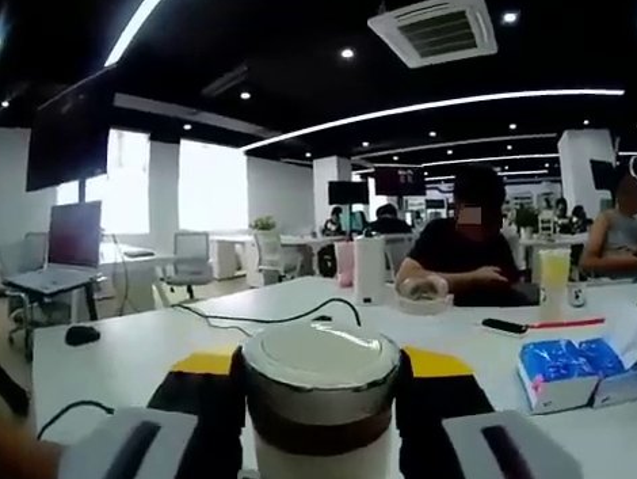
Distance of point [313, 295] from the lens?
It's roughly 1.03 m from the lens.
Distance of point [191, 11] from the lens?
It's roughly 1.86 m from the lens.
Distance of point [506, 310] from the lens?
It's roughly 0.66 m from the lens.
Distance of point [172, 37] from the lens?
It's roughly 2.21 m from the lens.
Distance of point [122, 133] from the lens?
It's roughly 3.69 m from the lens.
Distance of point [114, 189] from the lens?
It's roughly 3.63 m from the lens.
